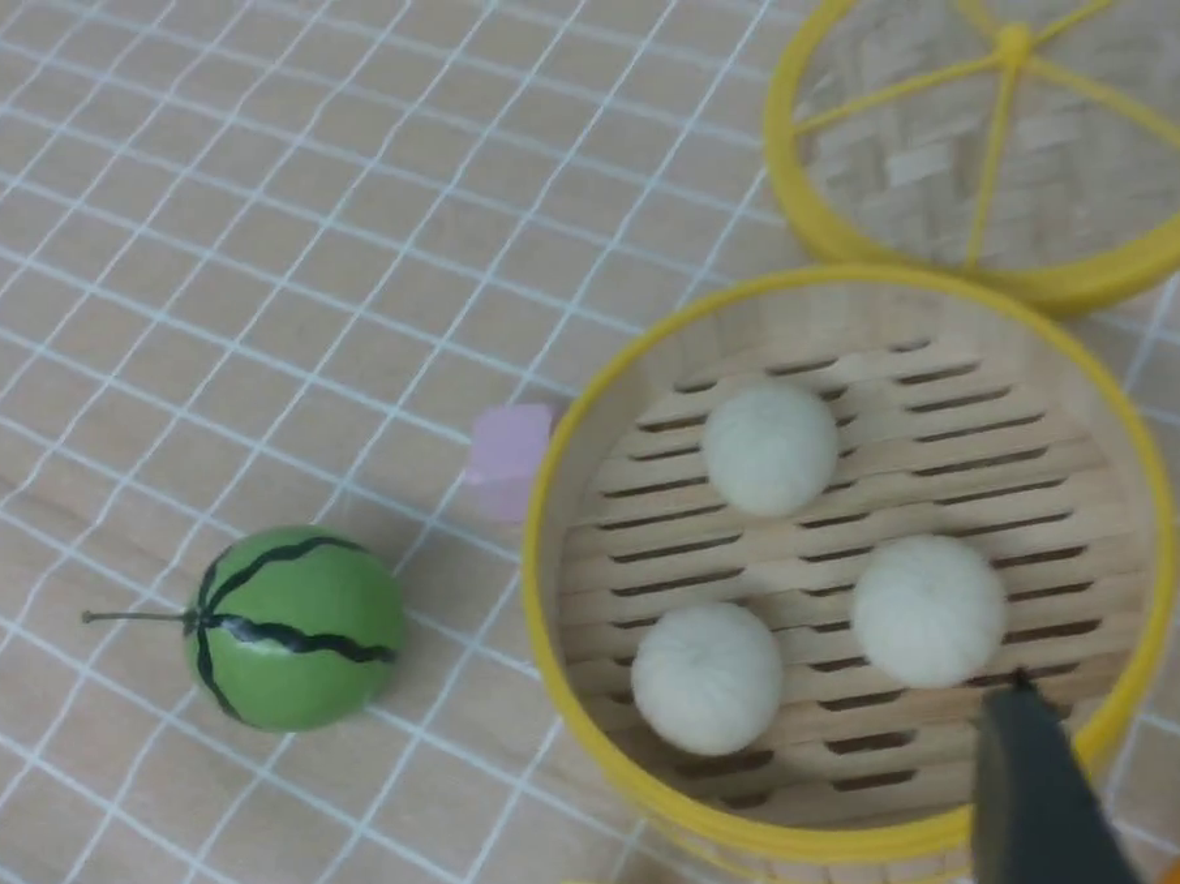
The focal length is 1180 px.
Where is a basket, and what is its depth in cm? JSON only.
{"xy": [1002, 458], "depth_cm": 44.7}
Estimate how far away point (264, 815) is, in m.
0.464
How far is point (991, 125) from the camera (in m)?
0.499
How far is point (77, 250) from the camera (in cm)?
63.5
